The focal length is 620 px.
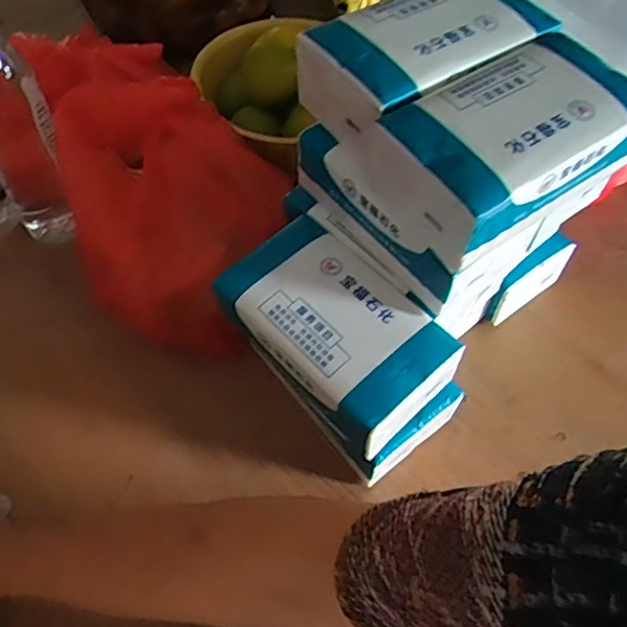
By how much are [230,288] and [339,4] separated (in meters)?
0.441

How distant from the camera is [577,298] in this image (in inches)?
22.49

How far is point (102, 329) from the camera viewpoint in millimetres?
520

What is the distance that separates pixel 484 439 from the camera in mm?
499

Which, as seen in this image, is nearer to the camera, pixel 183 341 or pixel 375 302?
pixel 375 302

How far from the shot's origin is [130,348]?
50.6 centimetres

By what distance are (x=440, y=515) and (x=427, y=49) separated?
0.278 m

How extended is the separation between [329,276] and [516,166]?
0.150 metres

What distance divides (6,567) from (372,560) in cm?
21.3

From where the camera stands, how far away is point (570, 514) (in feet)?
0.733

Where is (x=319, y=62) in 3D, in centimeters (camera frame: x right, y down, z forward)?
(0.4, -15.9, 38.9)

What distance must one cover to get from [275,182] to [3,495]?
31.1 cm

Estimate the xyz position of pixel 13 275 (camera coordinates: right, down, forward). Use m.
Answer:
(-0.267, -0.034, 0.562)

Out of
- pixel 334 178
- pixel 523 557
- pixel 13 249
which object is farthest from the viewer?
pixel 13 249

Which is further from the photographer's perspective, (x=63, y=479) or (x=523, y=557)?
(x=63, y=479)

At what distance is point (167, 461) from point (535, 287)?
1.132 ft

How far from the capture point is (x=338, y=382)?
15.54 inches

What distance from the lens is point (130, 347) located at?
0.507 m

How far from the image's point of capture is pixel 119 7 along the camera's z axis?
0.664 m

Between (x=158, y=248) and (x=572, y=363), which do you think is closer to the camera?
(x=158, y=248)

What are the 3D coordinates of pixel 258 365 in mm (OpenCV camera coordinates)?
(-42, 40, 485)

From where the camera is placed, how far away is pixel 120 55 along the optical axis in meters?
0.594

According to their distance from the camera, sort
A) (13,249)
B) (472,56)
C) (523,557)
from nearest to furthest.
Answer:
(523,557), (472,56), (13,249)
